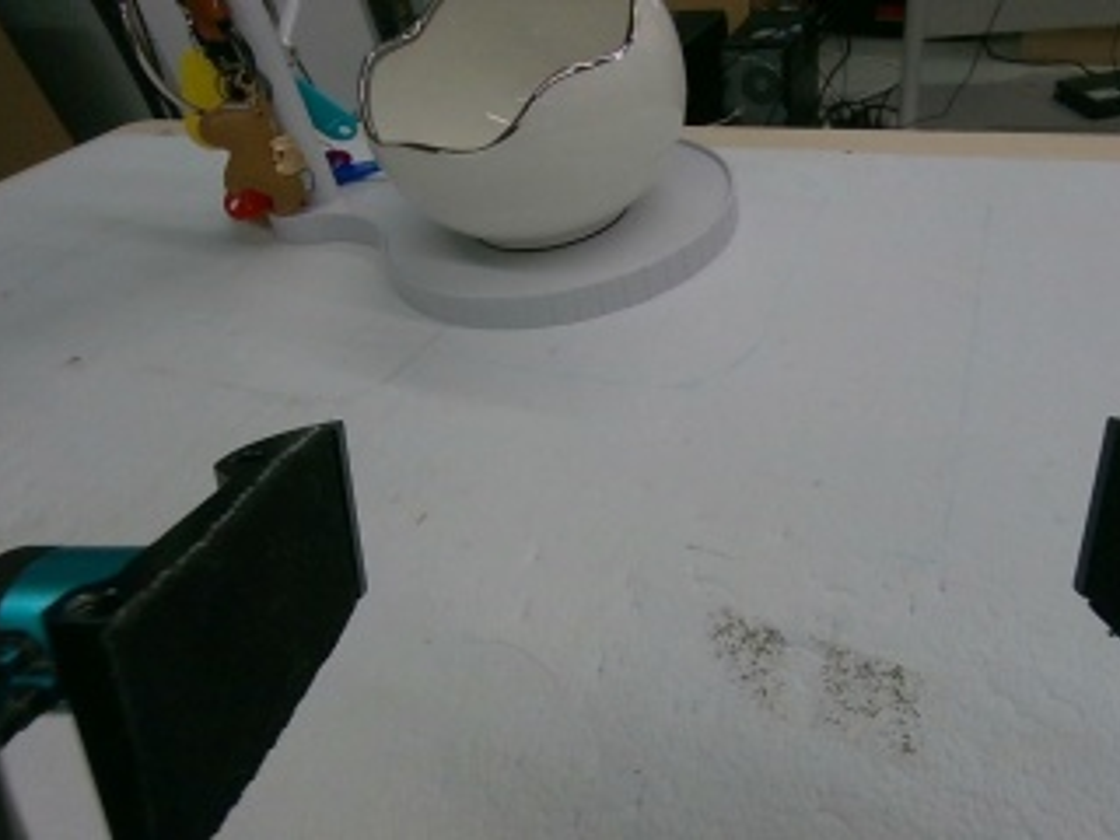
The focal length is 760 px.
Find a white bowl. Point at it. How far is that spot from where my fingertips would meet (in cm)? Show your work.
Where the fingertips would meet: pixel (697, 463), depth ~ 11.2 cm
White bowl: pixel (551, 141), depth ~ 27.0 cm
Ahead = object depth - fingertip depth = 27.0 - 11.2 = 15.8 cm
Right of the fingertips ~ -3.9 cm
Down from the fingertips ~ -10.5 cm
Total distance = sqrt(ahead**2 + right**2 + down**2) = sqrt(15.8**2 + (-3.9)**2 + (-10.5)**2) = 19.4 cm
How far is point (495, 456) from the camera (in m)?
0.251
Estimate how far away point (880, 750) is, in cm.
16.2
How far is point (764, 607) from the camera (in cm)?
19.4
